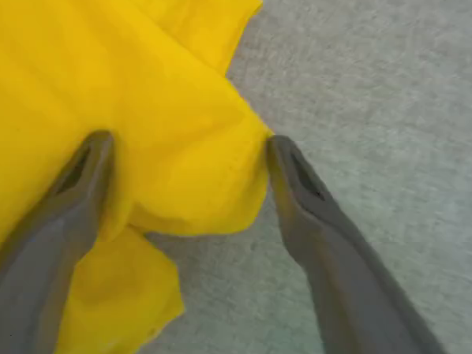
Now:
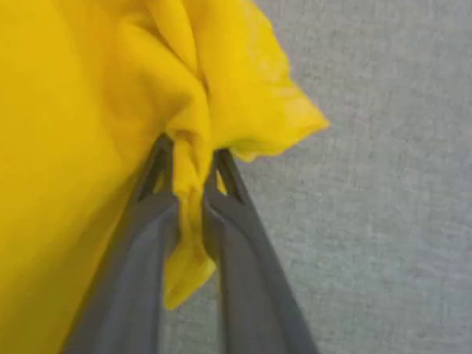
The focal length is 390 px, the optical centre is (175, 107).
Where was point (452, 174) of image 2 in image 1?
out of view
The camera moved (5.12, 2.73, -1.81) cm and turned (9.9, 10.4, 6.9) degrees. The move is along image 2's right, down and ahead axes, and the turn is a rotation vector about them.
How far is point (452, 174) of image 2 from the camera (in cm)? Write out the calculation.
Match in image 1: out of view, so can't triangulate
Estimated depth ≈ 13.6 cm
